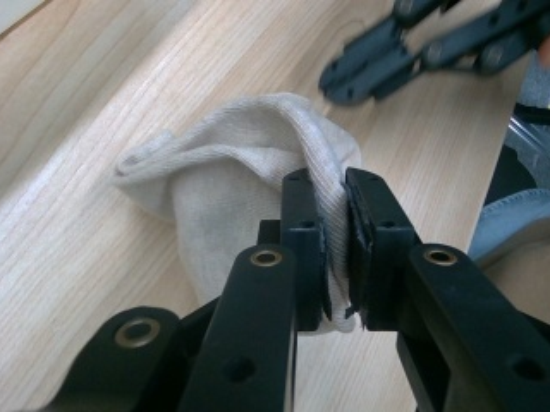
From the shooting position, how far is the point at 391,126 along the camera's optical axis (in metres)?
0.202

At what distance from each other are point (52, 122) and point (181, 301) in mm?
86

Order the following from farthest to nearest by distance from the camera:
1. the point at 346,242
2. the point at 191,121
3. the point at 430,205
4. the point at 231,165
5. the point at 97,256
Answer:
1. the point at 430,205
2. the point at 191,121
3. the point at 97,256
4. the point at 231,165
5. the point at 346,242

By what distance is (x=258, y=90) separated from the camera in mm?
182

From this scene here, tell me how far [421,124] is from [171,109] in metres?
0.137

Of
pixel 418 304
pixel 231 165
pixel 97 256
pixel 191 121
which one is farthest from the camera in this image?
pixel 191 121

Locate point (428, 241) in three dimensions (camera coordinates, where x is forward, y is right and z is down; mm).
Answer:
(193, 82, 19)

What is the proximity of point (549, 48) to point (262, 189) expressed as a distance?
0.115m

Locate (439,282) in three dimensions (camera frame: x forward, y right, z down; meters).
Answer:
(0.065, 0.029, 0.014)

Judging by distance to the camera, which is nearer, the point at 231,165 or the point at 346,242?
the point at 346,242

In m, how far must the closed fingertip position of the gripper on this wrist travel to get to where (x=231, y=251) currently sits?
0.041

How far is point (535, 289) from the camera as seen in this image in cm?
22.4

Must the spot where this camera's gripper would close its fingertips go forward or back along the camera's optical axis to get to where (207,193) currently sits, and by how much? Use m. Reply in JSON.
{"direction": "forward", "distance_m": 0.018}

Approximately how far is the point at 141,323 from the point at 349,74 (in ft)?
0.436

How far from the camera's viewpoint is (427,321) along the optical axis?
6.5 cm

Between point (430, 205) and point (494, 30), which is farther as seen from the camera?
point (430, 205)

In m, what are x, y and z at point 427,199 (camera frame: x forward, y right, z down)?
(0.199, 0.084, -0.003)

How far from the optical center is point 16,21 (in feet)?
0.505

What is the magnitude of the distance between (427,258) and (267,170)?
0.180ft

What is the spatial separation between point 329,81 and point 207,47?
6.3 cm

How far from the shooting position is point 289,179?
0.342ft

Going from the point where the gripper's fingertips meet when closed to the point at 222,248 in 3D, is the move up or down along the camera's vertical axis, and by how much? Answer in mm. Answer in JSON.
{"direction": "down", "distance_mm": 19}

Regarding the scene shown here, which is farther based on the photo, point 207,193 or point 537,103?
point 537,103

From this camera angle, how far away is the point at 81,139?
15.4 centimetres

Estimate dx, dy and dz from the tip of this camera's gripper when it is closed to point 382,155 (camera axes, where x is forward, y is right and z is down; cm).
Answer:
(8.9, 4.5, -2.3)

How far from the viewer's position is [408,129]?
0.205m

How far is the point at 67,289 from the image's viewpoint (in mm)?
141
